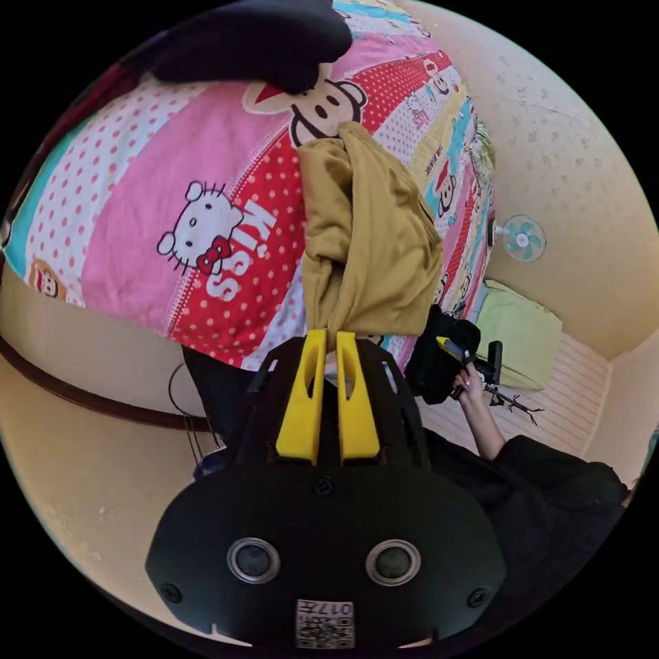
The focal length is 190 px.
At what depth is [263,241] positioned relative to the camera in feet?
0.64

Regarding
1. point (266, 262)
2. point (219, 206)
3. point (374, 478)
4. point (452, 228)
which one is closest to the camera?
point (374, 478)

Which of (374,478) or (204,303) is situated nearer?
(374,478)

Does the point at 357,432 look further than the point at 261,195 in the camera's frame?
No

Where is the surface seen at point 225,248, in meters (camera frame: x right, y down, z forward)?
(-0.110, -0.090, 0.168)

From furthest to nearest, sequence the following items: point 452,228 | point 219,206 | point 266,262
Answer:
point 452,228 > point 266,262 > point 219,206

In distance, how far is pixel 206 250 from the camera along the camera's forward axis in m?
0.16

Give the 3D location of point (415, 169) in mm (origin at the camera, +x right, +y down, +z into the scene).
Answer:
(193, -388, 328)

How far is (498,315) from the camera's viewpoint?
181.3 centimetres

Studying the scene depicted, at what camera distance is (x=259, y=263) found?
0.657 feet

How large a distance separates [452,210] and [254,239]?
715mm

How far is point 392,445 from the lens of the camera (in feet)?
0.20

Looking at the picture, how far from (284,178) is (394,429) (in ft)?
0.86

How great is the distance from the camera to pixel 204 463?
397mm

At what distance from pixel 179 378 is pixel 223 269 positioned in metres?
0.86

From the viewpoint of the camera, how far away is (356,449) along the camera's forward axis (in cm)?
6.2

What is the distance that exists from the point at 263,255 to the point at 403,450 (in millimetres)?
219

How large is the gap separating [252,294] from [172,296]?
0.09m

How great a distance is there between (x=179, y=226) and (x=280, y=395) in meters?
0.18

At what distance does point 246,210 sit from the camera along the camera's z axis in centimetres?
16.8

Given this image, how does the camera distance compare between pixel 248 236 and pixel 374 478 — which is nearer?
pixel 374 478

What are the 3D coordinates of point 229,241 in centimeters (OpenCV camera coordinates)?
(-10.6, -9.6, 16.9)

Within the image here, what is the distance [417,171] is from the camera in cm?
33.4
